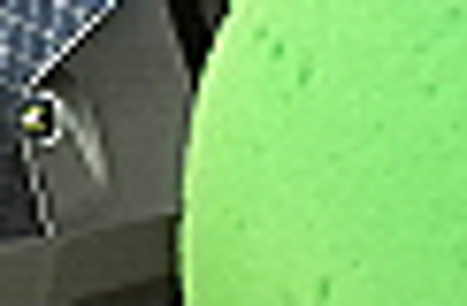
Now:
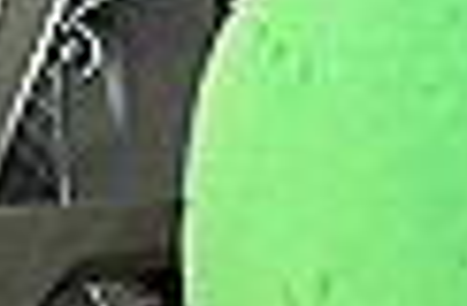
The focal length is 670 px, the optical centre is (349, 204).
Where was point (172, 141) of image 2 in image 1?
[159, 184]
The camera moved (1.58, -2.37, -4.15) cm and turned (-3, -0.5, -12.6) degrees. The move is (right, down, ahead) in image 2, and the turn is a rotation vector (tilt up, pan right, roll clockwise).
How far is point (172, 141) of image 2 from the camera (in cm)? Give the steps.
In image 1: (159, 184)
Lens distortion: small
Corrected for the turn = (159, 184) rotated by (3, 0.5, 12.6) degrees = (177, 109)
Disparity in y = 109 - 141 = -32 px
Pixels from centre = 109 - 204 = -95 px
Depth = (focal length · move down - pixels from centre · move ahead) / disparity = (670 · (-2.37) - (-95) · (-4.15)) / (-32) = (-1587.9 - 394.25) / (-32) = -1982.15 / (-32) = 61.9 cm
